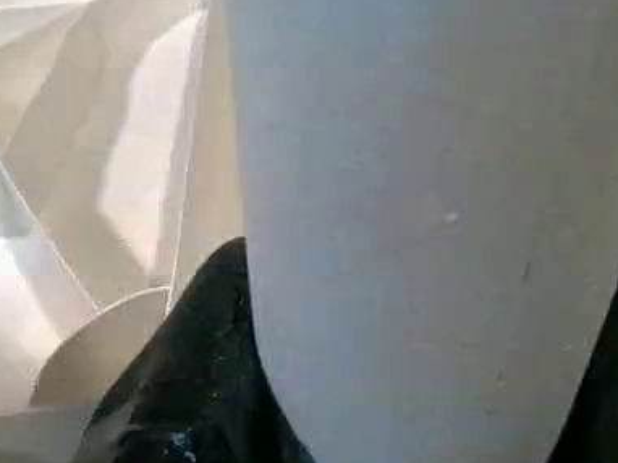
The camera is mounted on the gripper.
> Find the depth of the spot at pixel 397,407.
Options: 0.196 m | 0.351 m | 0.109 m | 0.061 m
0.061 m
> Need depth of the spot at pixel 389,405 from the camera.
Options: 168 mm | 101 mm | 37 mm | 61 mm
61 mm
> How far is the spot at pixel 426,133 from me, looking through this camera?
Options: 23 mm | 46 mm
46 mm
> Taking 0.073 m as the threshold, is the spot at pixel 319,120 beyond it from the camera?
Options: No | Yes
No
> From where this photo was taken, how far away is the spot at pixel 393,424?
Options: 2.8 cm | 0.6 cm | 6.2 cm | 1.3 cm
6.2 cm
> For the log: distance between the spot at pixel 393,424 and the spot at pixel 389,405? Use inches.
0.1 in.
